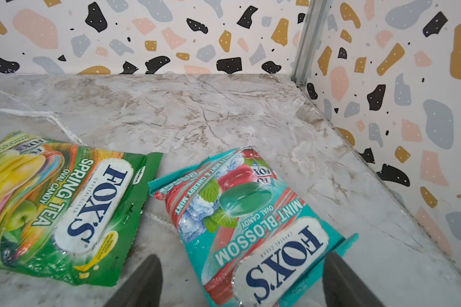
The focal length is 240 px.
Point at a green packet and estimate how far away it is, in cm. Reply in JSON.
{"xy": [37, 202], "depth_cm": 19.6}
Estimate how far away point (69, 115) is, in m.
0.327
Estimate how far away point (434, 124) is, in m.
0.310
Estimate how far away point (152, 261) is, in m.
0.087
